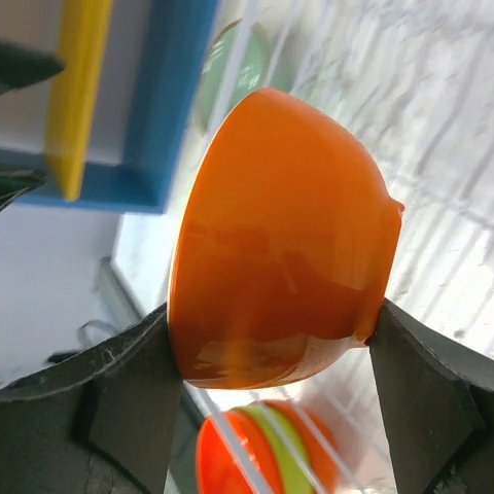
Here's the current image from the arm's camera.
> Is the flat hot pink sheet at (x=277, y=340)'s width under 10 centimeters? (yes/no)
I can't see the flat hot pink sheet here.
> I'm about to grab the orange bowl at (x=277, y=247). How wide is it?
6.6 centimeters
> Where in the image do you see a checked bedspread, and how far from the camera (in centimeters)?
The camera can't see the checked bedspread from here.
